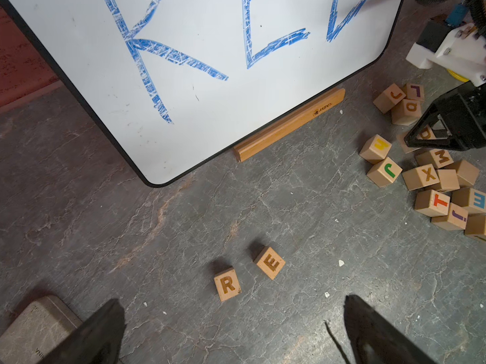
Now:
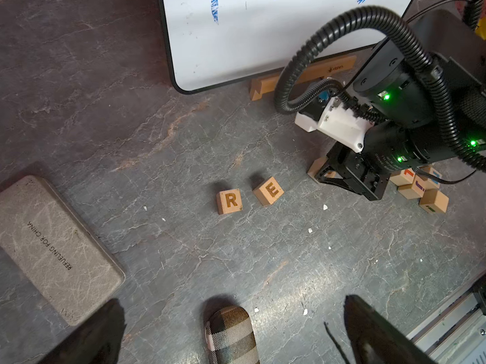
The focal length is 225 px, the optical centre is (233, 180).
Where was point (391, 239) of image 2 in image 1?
[434, 285]
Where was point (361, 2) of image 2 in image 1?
[332, 39]
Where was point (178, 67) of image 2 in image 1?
[146, 170]
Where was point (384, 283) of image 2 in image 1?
[434, 344]
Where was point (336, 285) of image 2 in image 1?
hidden
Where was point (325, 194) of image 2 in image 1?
[339, 248]
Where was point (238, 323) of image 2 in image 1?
out of view
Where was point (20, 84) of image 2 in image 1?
[24, 207]
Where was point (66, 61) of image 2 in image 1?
[59, 173]
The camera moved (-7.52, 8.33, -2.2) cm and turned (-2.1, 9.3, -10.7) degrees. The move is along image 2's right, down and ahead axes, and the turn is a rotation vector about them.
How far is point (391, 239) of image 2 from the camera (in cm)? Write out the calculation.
Same point in image 1: (434, 285)
Lens distortion: small, but non-square pixels can throw off triangulation
Depth ≈ 40.7 cm
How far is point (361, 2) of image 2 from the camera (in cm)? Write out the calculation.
Same point in image 1: (332, 39)
Lens distortion: small, but non-square pixels can throw off triangulation
Depth ≈ 32.5 cm
